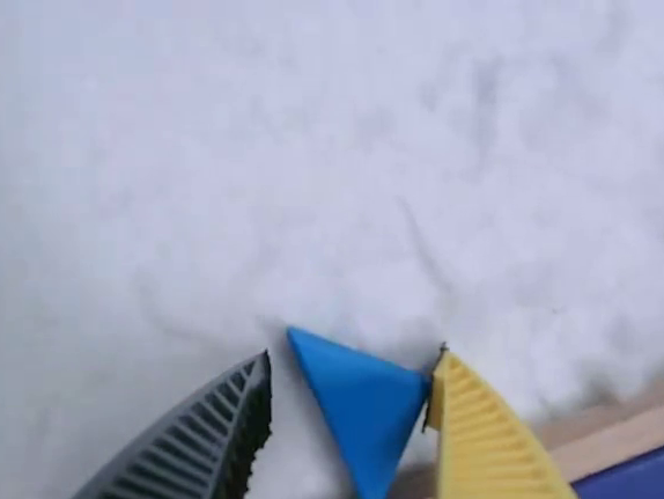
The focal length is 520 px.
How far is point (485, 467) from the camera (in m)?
0.090
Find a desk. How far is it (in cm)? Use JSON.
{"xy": [280, 174], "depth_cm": 11.3}
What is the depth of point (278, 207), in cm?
11.4
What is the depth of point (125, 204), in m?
0.115
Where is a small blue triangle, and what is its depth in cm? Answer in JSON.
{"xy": [363, 404], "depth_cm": 11.1}
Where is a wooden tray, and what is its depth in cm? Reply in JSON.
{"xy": [627, 432], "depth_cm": 11.4}
